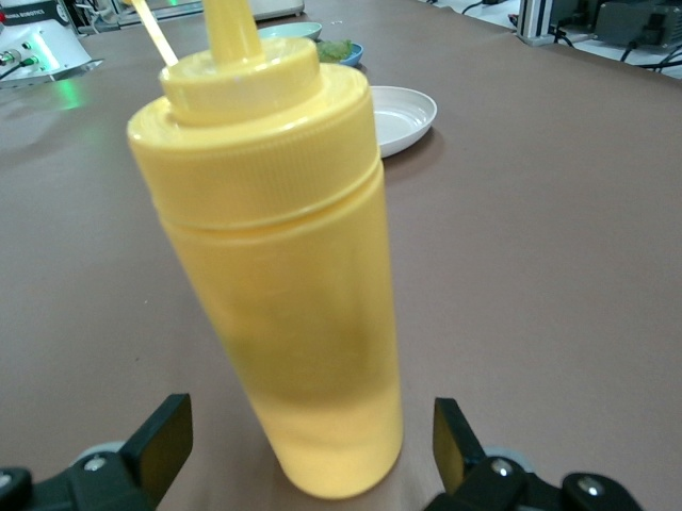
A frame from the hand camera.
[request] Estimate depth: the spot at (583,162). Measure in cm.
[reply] 37.4 centimeters
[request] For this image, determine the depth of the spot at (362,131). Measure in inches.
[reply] 3.7 inches
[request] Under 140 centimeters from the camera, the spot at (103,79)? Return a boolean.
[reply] true
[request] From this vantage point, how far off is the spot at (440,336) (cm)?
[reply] 24.0 centimeters
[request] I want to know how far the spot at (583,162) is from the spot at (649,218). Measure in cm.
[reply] 9.6 centimeters
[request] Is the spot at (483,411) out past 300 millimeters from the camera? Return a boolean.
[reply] false
